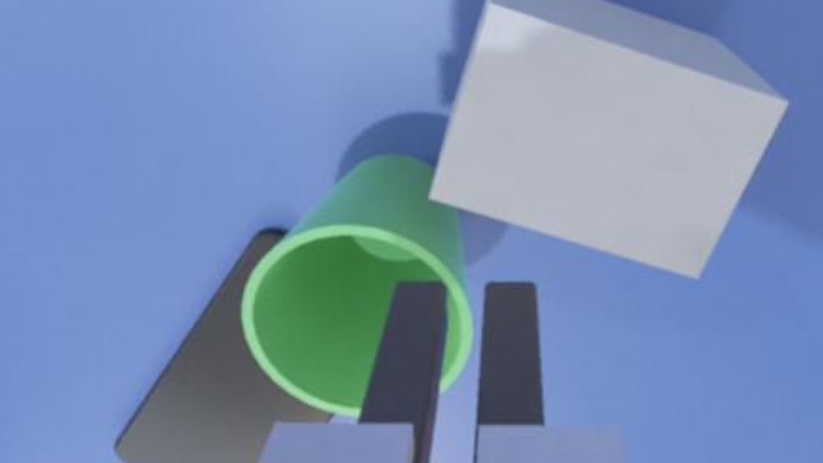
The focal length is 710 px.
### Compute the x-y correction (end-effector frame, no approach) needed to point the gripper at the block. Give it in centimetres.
right 3.4, up 2.9

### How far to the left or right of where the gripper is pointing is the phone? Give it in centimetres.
left 12.0

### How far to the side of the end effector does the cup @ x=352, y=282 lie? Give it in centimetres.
left 4.9

